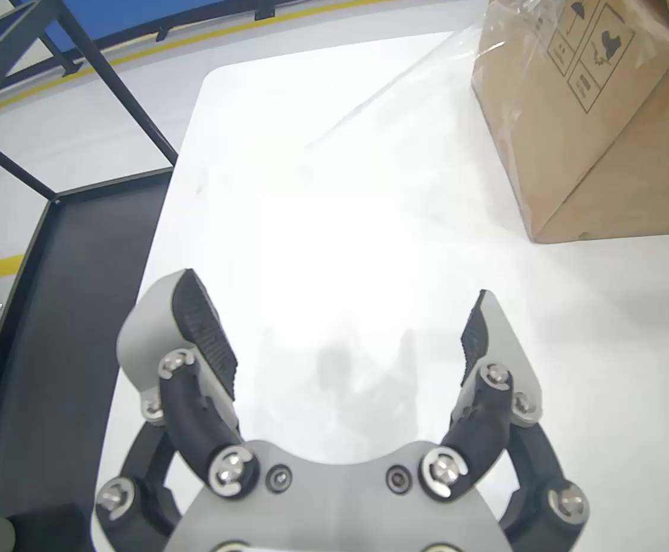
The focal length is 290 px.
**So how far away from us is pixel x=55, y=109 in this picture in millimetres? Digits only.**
1636

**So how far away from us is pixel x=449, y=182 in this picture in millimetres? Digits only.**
284

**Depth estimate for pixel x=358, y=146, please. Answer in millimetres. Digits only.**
324

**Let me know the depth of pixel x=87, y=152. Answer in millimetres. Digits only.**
1368

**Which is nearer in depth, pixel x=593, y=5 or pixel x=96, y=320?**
pixel x=593, y=5

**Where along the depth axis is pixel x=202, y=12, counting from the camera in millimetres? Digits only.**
1797

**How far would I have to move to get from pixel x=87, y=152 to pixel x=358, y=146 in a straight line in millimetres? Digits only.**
1702

